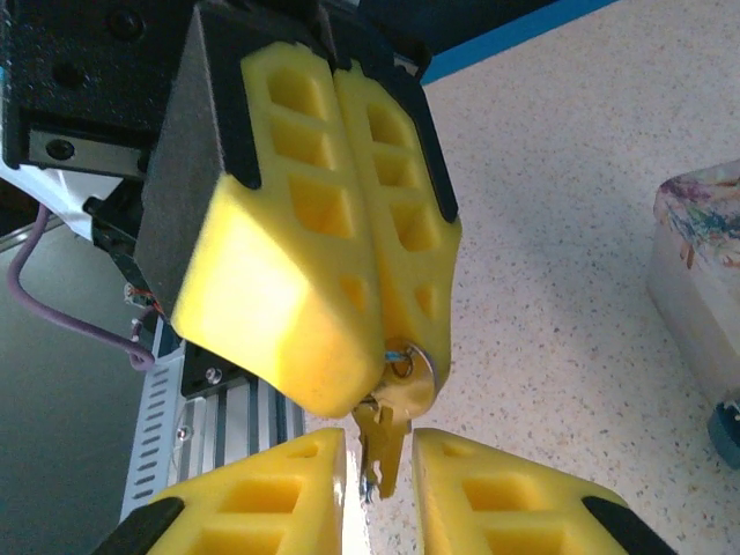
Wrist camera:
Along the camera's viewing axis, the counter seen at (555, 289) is 0.330 m out.
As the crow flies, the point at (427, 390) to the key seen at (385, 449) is 0.014 m.
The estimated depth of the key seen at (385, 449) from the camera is 0.080 m.
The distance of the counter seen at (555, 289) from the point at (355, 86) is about 0.278 m.
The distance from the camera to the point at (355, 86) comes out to 0.093 m.
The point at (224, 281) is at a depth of 0.071 m.
